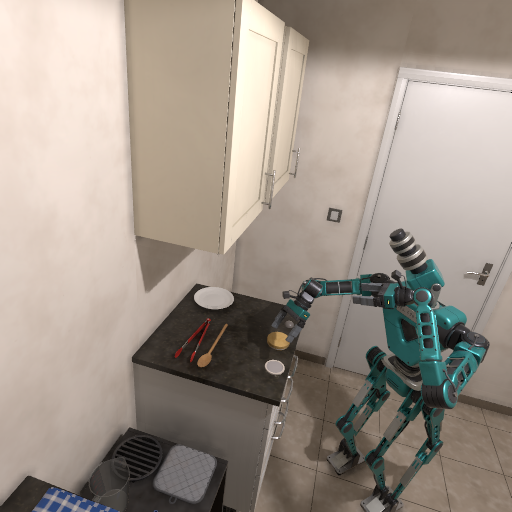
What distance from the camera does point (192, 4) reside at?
935 mm

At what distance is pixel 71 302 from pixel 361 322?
2033mm

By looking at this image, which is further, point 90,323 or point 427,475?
point 427,475

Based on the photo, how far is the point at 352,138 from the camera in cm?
212.5

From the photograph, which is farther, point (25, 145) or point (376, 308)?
point (376, 308)

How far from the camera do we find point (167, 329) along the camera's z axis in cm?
161.9

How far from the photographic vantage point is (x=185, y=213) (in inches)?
46.76

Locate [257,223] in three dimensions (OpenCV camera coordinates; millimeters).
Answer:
(10, -221, 2506)

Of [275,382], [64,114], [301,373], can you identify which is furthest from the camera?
[301,373]

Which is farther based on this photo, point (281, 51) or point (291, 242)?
point (291, 242)

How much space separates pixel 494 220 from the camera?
209.3cm

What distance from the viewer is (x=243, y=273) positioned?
270.0 cm

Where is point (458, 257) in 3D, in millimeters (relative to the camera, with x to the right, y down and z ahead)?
(1226, 9, 2231)

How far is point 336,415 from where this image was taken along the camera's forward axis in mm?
2415

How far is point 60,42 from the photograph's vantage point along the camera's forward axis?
811 mm

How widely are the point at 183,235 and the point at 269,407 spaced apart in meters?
0.71

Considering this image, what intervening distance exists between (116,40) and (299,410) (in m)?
2.24

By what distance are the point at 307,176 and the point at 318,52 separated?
675 millimetres

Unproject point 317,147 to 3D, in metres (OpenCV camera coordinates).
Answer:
(0.367, -0.647, 2.198)

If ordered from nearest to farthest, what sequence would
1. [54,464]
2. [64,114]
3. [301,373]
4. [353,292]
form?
[64,114], [54,464], [353,292], [301,373]

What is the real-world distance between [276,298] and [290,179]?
2.910ft

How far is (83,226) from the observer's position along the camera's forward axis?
101.4 centimetres

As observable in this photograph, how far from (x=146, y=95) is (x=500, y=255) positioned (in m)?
2.12
